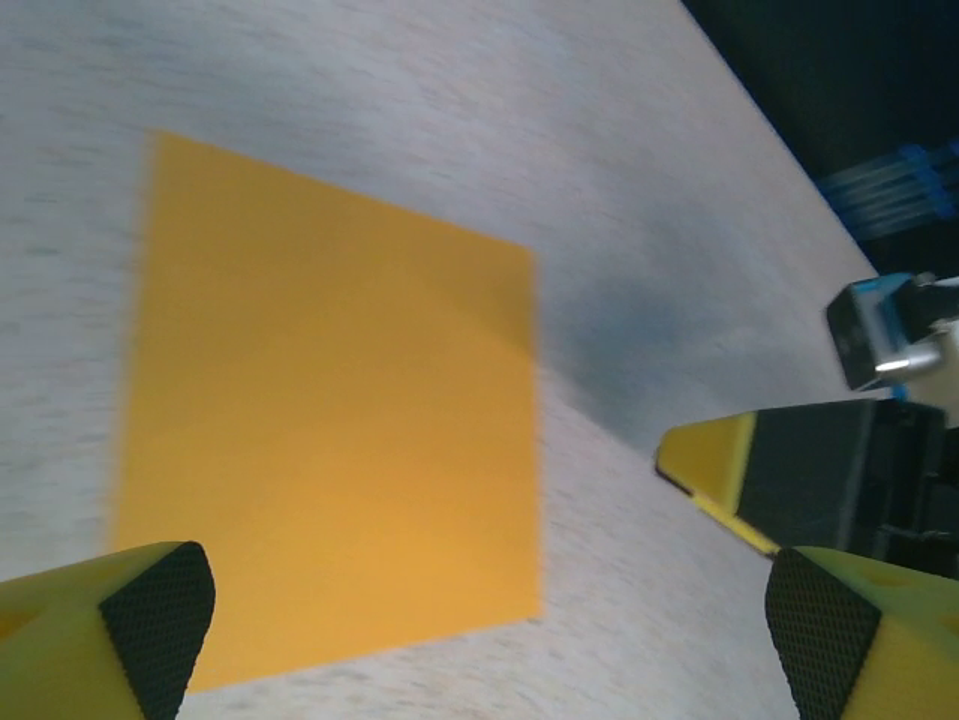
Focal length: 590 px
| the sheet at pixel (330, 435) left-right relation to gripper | left |
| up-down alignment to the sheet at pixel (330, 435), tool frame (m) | 0.063 down |
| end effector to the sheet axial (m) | 0.129 |
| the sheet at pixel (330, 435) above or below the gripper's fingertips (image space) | above |
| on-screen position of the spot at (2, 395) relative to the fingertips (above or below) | above |
